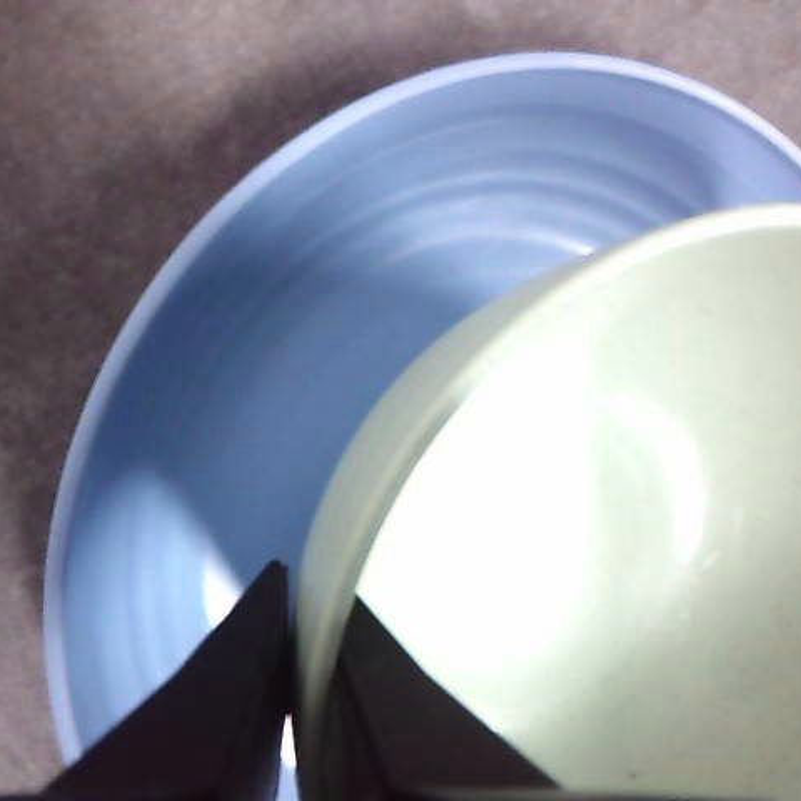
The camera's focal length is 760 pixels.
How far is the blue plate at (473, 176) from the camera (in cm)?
14.5
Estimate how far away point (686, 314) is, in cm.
14.0
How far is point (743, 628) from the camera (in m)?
0.16
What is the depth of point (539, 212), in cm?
16.5
